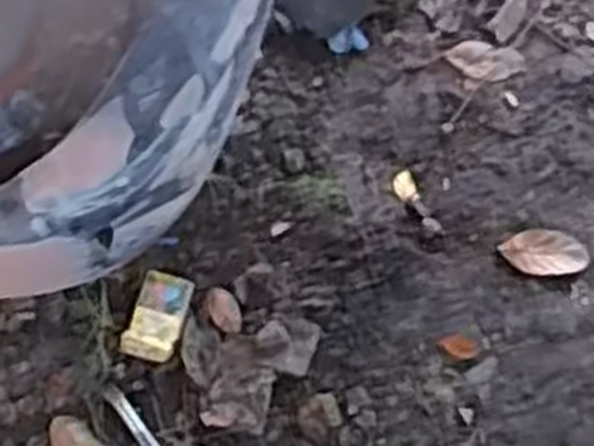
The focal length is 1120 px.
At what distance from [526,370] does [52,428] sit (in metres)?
0.57

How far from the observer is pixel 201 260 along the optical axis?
1408mm

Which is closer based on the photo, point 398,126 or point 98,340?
point 98,340

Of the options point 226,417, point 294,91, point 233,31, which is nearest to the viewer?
point 233,31

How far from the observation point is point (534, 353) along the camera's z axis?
54.54 inches

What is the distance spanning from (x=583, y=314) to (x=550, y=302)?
0.04 meters

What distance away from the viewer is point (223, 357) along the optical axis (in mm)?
1368

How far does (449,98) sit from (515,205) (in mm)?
178

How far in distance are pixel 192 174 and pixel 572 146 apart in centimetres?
76.2

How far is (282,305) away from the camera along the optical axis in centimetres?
139.3

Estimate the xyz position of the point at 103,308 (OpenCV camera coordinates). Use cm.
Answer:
(-23.8, 10.5, 137.3)

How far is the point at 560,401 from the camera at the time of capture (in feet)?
4.46

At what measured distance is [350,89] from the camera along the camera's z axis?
150.5cm

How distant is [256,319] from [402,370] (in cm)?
18.8

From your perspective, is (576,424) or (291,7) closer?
(576,424)

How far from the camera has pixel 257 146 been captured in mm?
1443

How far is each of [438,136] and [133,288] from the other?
1.500 ft

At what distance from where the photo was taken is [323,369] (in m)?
1.36

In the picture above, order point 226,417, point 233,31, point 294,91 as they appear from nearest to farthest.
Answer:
1. point 233,31
2. point 226,417
3. point 294,91

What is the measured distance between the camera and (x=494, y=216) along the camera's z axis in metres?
1.47

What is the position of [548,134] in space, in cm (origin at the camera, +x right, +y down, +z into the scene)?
(33.8, -11.9, 151.9)

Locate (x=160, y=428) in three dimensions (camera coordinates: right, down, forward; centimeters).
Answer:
(-16.3, 24.3, 133.6)
